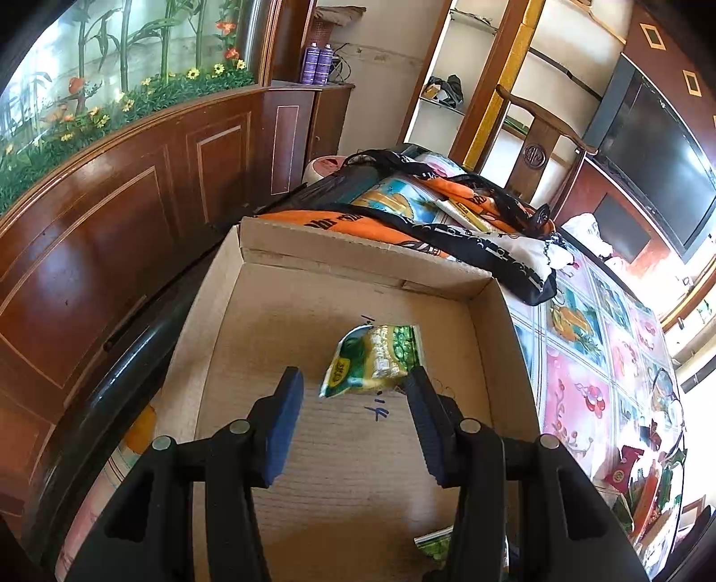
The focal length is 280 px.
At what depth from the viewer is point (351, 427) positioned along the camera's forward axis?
0.146 meters

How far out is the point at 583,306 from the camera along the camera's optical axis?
30.8 cm

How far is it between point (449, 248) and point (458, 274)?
75mm

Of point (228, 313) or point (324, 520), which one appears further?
point (228, 313)

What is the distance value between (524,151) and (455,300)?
940 mm

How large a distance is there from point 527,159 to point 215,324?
3.577 ft

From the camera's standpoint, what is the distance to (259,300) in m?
0.183

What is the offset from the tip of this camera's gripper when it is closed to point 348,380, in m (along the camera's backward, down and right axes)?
(-0.010, 0.007, -0.004)

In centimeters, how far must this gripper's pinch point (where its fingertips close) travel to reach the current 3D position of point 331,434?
4.3

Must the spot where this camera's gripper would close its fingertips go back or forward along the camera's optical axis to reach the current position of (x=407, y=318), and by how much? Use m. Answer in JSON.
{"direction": "forward", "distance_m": 0.073}

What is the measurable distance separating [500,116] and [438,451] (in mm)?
1076

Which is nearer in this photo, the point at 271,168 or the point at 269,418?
the point at 269,418

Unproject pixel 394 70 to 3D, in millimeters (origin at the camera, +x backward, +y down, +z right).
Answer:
(-1066, -1225, 201)

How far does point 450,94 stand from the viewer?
3.201 ft

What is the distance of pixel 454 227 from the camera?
0.275 meters

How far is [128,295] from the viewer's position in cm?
70.2

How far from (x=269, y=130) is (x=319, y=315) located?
1180mm

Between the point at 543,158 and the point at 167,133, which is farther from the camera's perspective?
the point at 543,158

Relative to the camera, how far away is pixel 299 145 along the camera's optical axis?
3.835 ft

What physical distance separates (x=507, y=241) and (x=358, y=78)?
1480 mm

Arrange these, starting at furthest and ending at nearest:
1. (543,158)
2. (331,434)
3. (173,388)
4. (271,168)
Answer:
(271,168)
(543,158)
(331,434)
(173,388)

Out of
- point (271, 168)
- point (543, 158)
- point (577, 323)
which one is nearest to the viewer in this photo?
point (577, 323)

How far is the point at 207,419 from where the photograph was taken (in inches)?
5.05

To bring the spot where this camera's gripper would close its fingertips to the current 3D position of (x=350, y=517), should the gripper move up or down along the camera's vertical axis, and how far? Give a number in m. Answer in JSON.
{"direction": "down", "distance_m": 0.080}

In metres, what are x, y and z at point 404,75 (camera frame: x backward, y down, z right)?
(-1.071, -1.184, 0.251)

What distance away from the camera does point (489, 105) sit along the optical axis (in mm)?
955

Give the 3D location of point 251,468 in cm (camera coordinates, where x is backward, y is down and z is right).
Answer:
(-6.1, 4.6, -2.9)
